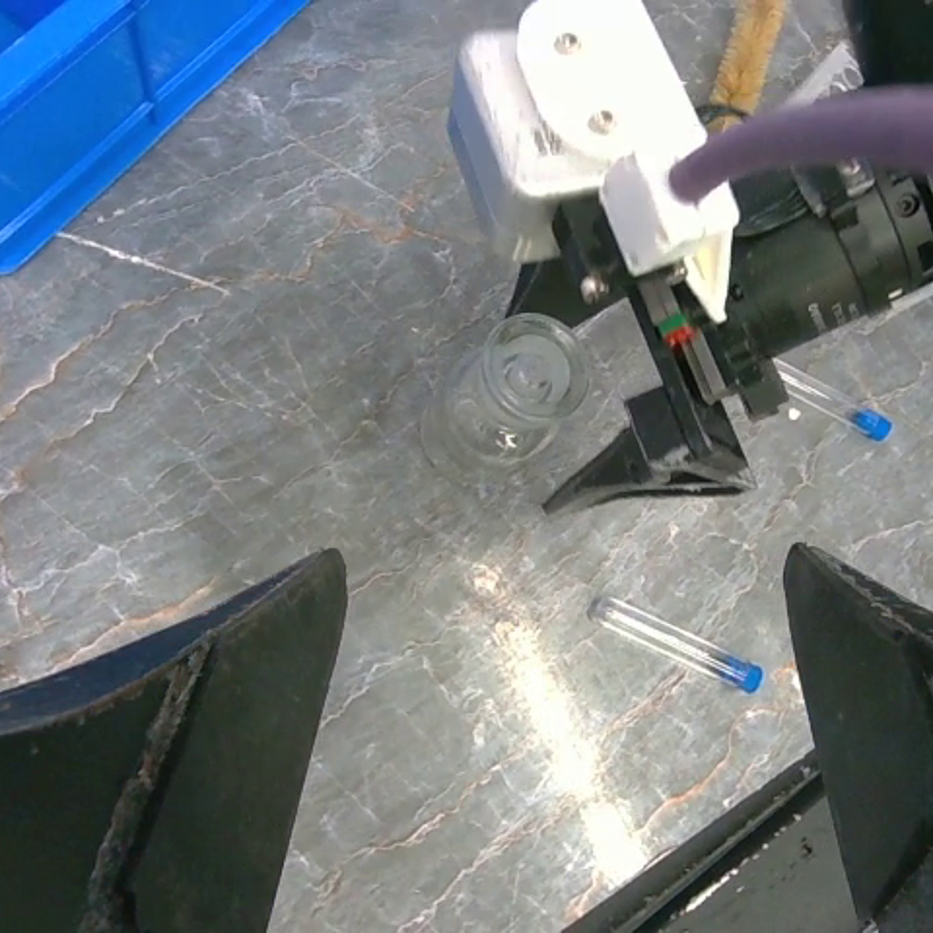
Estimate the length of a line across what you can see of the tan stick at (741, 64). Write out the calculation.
True span ≈ 2.5 cm
Opposite edges: (722, 59), (766, 72)
Span in pixels = √((766 − 722)² + (72 − 59)²) = 46 px
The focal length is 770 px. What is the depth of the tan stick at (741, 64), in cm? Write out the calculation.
Distance from the camera = focal length × true span / span in pixels = 770 × 2.5 / 46 = 41.8 cm
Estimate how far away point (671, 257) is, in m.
0.151
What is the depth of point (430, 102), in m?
0.358
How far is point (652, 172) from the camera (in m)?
0.137
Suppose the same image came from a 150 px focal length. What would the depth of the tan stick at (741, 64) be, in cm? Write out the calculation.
Distance from the camera = focal length × true span / span in pixels = 150 × 2.5 / 46 = 8.2 cm
